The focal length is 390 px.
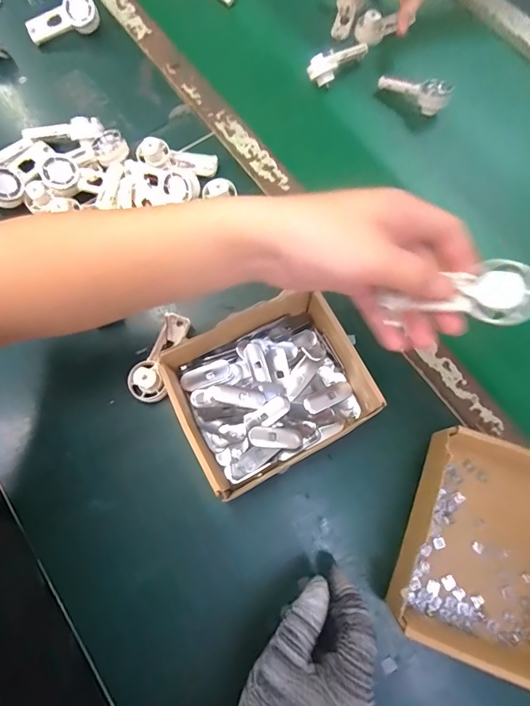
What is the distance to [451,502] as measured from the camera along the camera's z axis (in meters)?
0.36

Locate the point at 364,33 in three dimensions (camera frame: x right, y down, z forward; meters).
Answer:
(0.138, -0.444, 0.538)

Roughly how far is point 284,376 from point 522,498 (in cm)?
25.1

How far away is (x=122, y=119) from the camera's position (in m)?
0.49

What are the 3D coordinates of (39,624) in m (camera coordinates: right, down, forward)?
(-0.183, 0.221, 0.314)

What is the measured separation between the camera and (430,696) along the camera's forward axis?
0.33 m

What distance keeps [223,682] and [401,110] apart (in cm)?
65.0

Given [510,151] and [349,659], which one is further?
[510,151]

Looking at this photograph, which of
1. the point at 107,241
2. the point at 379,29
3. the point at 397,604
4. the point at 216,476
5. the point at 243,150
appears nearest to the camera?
the point at 107,241

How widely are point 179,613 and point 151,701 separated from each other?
0.06 meters

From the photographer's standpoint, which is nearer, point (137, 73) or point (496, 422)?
point (496, 422)

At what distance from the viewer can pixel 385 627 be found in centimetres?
34.0

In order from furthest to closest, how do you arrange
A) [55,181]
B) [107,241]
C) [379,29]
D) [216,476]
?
[379,29] > [55,181] > [216,476] > [107,241]

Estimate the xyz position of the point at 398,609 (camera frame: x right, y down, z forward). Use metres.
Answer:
(0.104, 0.199, 0.300)

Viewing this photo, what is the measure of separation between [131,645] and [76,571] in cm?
7.7

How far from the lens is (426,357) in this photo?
40.8 centimetres

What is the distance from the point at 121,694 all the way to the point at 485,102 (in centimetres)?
76.4

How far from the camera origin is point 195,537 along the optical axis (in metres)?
0.36

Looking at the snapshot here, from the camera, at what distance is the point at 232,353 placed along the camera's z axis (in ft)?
1.28

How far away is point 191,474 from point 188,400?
0.07 meters

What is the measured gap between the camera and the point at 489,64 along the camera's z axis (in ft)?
1.76

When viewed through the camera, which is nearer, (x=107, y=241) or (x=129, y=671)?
(x=107, y=241)

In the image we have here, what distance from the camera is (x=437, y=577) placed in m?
0.35
